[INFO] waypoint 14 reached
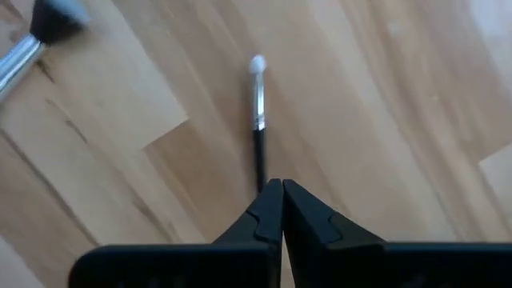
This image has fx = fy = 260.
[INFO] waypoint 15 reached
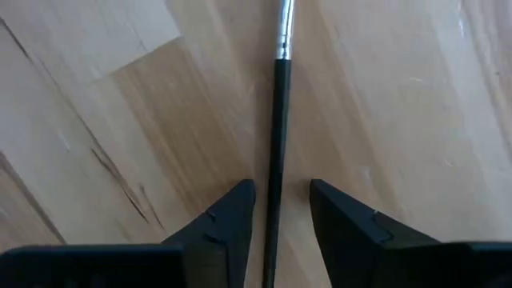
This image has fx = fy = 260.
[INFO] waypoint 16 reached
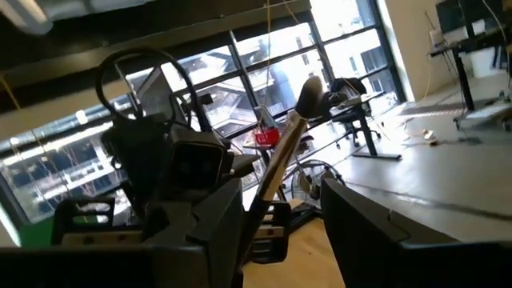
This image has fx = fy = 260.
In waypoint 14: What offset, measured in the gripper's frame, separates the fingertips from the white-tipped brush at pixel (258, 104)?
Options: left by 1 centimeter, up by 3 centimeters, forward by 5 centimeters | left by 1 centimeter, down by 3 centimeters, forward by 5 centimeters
left by 1 centimeter, up by 3 centimeters, forward by 5 centimeters
